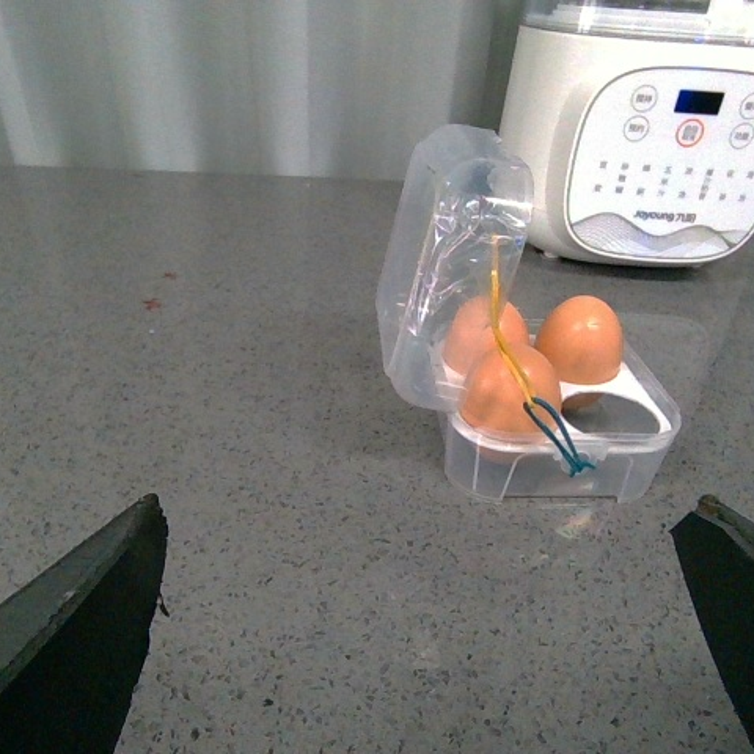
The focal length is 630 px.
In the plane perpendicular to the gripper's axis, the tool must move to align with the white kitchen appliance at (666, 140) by 19.8 cm to the right and 0.2 cm up.
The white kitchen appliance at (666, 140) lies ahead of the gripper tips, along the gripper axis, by 37.6 cm.
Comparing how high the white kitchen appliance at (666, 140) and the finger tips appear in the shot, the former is higher.
